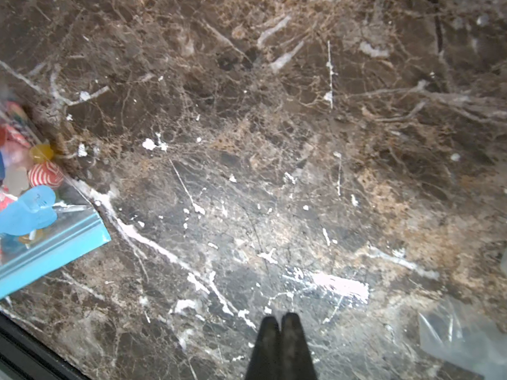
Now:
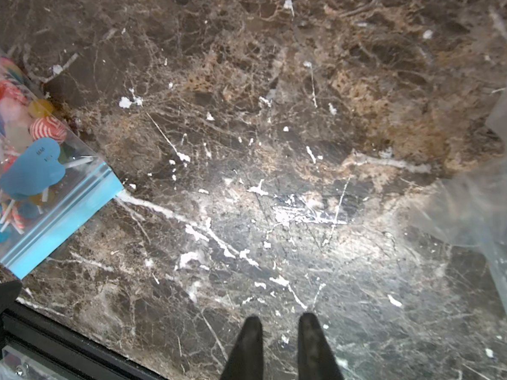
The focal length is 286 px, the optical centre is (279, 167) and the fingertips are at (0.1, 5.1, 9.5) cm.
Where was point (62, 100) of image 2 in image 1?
[83, 126]
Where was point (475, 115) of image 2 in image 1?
[487, 238]
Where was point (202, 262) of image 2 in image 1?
[198, 312]
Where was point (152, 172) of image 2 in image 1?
[163, 215]
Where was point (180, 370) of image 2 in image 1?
out of view
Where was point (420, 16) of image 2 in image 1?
[451, 139]
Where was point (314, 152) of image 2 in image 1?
[330, 236]
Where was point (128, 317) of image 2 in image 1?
[111, 347]
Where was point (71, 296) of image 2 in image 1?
[54, 314]
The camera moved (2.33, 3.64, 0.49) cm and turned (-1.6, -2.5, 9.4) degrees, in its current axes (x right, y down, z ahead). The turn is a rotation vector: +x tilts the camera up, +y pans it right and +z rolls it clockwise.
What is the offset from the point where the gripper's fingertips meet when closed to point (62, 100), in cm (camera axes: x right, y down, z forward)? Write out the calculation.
Match in image 1: (83, 126)
Lens distortion: small
Without the rotation = (83, 126) rotated by (1.6, 2.5, -9.4) degrees = (96, 150)
Shift in y = 150 - 100 = 50 px
Pixels from centre = 150 - 167 = -17 px
Depth = (focal length · move down - pixels from centre · move ahead) / shift = (286 · 3.64 - (-17) · 0.49) / 50 = (1041.04 - (-8.33)) / 50 = 1049.37 / 50 = 21.0 cm
Right of the camera ≈ -16.0 cm
Down from the camera ≈ -4.6 cm
Offset = (right, down, depth) - fingertips = (-16.0, -4.6, 21.0) - (0.1, 5.1, 9.5) = (-16.1, -9.7, 11.5) cm
Is that point where the fingertips would close? no
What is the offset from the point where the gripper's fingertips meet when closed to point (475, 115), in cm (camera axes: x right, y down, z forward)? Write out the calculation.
Match in image 1: (487, 238)
Lens distortion: small, but non-square pixels can throw off triangulation
Depth ≈ 14.2 cm
Right of the camera ≈ 9.7 cm
Down from the camera ≈ -2.4 cm
Offset = (right, down, depth) - fingertips = (9.7, -2.4, 14.2) - (0.1, 5.1, 9.5) = (9.6, -7.5, 4.7) cm
Is that point where the fingertips would close? no
